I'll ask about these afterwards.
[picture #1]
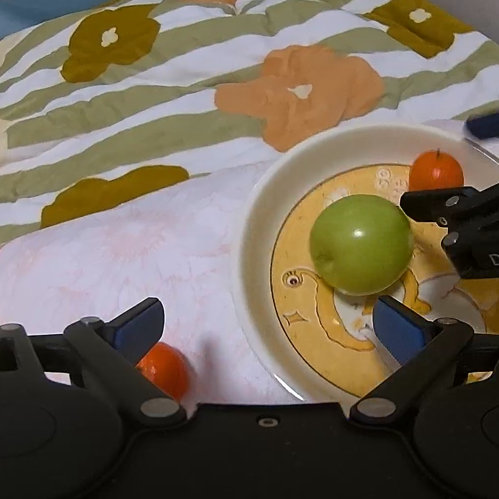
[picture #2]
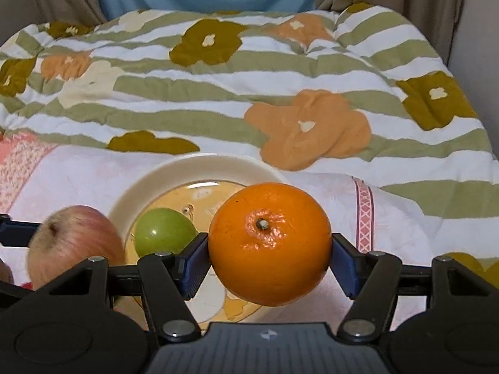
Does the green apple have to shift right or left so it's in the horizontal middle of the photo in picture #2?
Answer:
right
